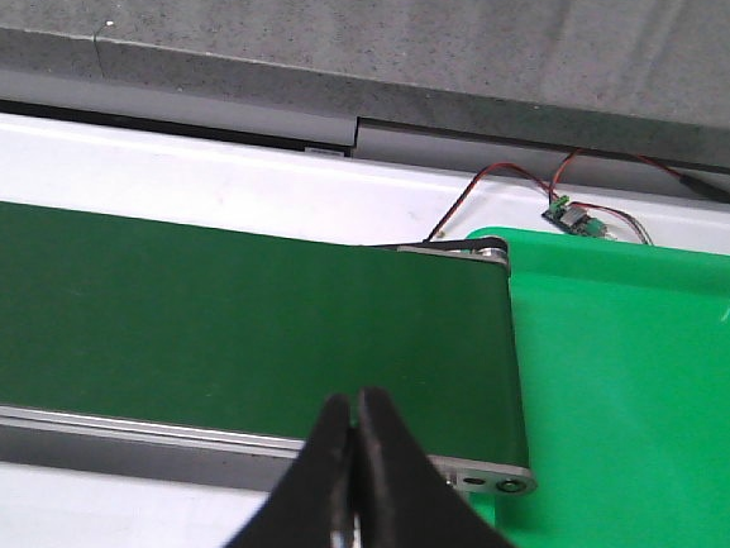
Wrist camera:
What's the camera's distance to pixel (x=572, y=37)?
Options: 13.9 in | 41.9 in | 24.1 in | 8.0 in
24.1 in
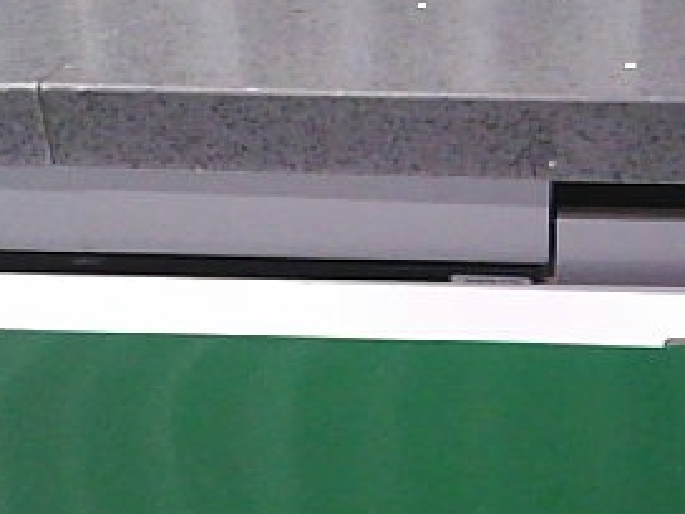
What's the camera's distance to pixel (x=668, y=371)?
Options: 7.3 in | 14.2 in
14.2 in
